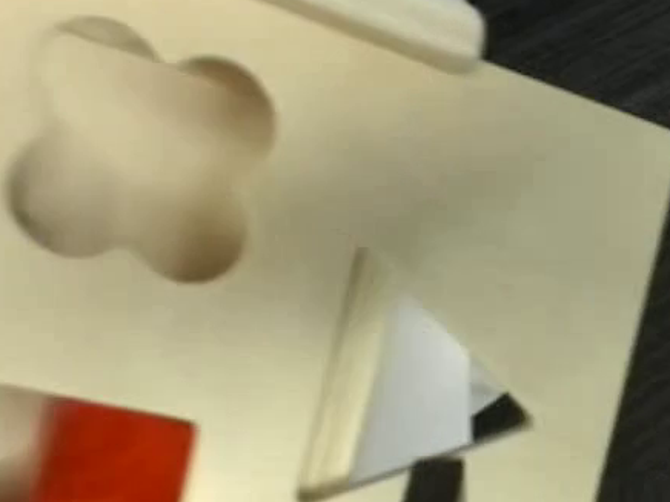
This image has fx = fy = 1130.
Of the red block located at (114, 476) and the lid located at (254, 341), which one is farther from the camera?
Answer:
the red block
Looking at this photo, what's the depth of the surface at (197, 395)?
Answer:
205mm
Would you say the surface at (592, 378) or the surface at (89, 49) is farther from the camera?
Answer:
the surface at (89, 49)
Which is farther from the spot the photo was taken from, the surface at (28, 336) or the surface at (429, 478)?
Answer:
the surface at (28, 336)
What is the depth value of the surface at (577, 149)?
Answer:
220mm
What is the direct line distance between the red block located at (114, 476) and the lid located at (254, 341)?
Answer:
72mm
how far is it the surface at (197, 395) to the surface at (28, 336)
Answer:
29mm
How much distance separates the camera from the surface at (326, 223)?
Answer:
210mm
